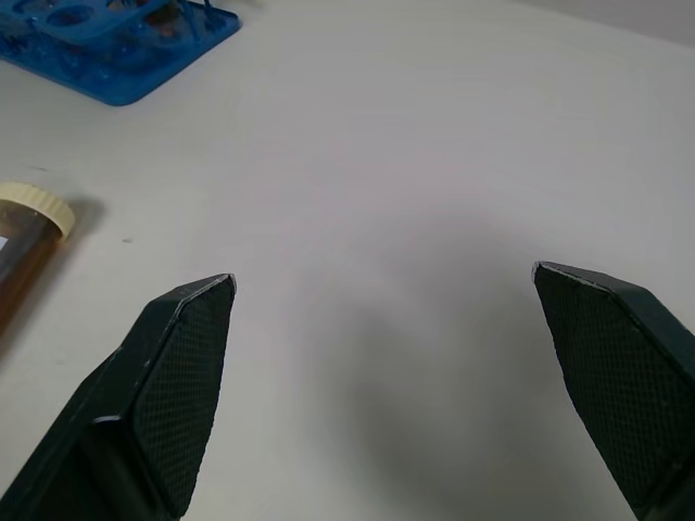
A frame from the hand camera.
What depth does the camera see the brown tube seen at column 24, row 232 at?
That's 196 millimeters.
Which is the far one, the surface at column 165, row 55 or the surface at column 191, row 348?
The surface at column 165, row 55 is more distant.
Of the surface at column 305, row 420 and the surface at column 137, row 248, which lies nearer to the camera?
The closer one is the surface at column 305, row 420.
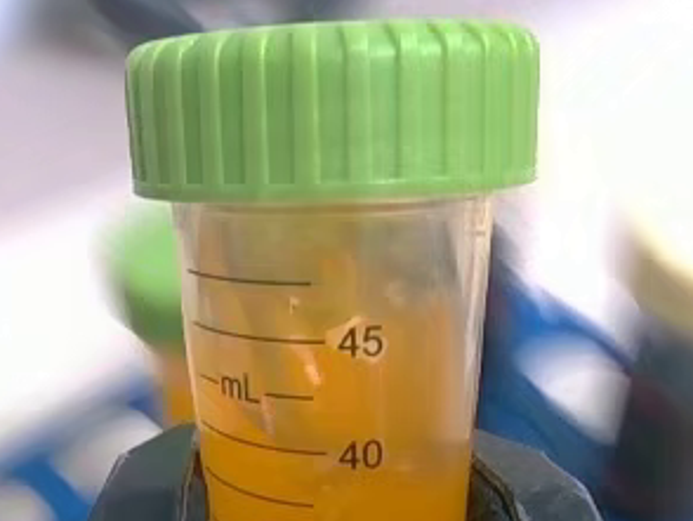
What depth does the camera see the surface at column 543, row 373 at?
That's 257 millimeters.
Which is the far one, the surface at column 41, row 489 or the surface at column 168, row 470?
The surface at column 41, row 489 is more distant.
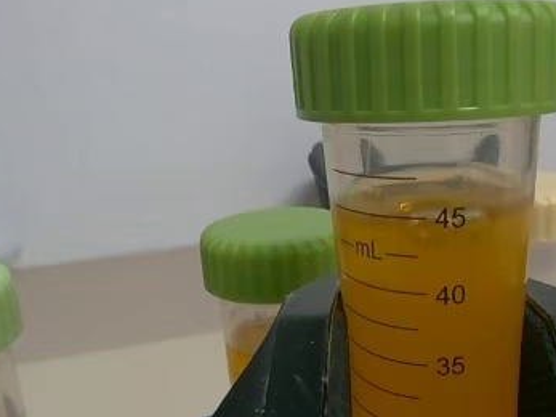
What depth does the camera see the yellow tube seen at column 436, row 384 at?
That's 77 millimeters.
Which is the far one, the surface at column 414, row 271 or the surface at column 242, row 226?
The surface at column 242, row 226 is more distant.
